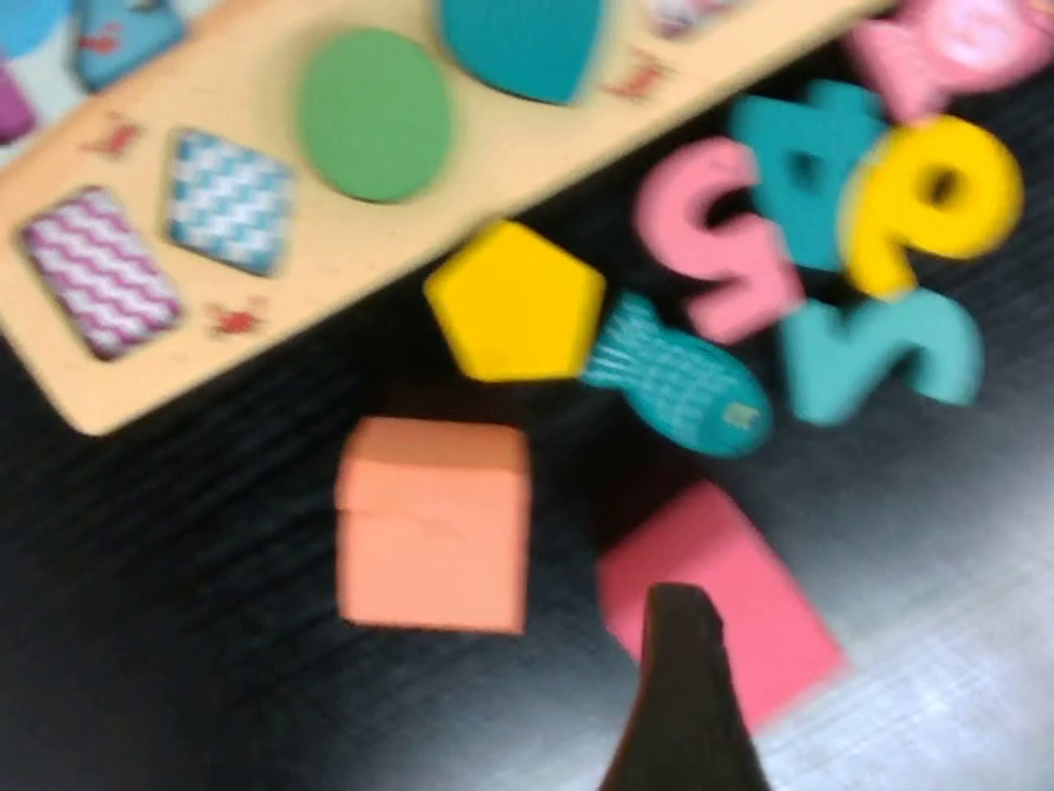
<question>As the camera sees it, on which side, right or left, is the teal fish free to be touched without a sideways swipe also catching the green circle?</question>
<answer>Right.</answer>
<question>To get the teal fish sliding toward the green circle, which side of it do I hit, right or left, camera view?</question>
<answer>Right.</answer>
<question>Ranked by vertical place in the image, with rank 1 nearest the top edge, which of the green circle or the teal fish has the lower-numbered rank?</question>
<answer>The green circle.</answer>
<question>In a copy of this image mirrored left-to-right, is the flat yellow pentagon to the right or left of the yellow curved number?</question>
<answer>Right.</answer>
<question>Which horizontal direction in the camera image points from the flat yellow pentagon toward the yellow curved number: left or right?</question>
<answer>Right.</answer>
